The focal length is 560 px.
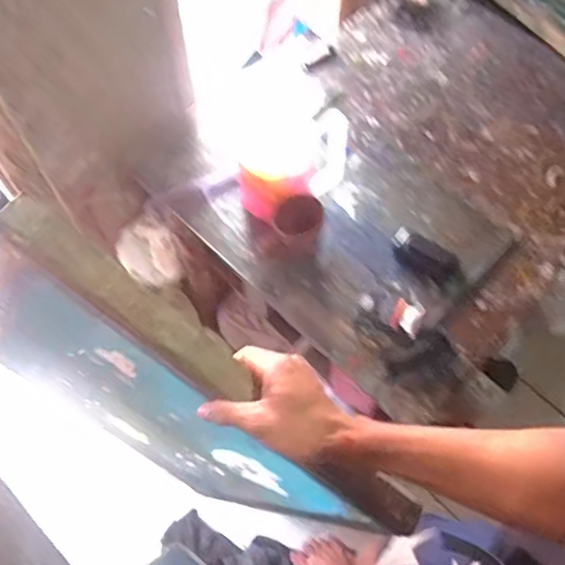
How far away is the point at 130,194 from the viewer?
1125mm

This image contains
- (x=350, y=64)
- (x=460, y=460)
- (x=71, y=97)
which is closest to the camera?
(x=460, y=460)

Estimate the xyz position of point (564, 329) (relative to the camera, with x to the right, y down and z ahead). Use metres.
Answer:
(0.581, 0.097, 1.121)

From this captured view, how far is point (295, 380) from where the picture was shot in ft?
1.488

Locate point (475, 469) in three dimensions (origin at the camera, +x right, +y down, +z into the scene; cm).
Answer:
(15.0, 14.5, 41.8)

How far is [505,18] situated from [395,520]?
111.4 cm

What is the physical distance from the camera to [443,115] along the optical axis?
3.548 feet

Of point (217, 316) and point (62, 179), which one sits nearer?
point (62, 179)

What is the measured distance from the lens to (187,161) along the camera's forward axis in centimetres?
101.6

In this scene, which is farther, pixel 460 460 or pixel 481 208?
pixel 481 208

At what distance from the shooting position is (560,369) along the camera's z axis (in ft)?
5.032

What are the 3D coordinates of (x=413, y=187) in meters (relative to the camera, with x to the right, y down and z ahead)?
(0.233, -0.167, 0.995)

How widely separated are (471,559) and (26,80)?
0.846 meters

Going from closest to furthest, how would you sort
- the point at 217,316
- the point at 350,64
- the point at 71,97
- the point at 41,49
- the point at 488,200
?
the point at 41,49 → the point at 71,97 → the point at 488,200 → the point at 350,64 → the point at 217,316

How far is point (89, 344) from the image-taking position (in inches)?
21.56

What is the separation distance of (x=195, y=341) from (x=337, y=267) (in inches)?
19.10

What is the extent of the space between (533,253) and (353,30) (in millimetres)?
592

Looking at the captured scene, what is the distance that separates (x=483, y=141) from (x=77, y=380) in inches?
32.13

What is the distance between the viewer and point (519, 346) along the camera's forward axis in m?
1.542

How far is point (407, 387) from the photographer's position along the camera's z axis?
82.9cm

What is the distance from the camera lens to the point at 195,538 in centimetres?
130.3

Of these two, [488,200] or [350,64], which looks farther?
[350,64]

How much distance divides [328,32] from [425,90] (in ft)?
1.208
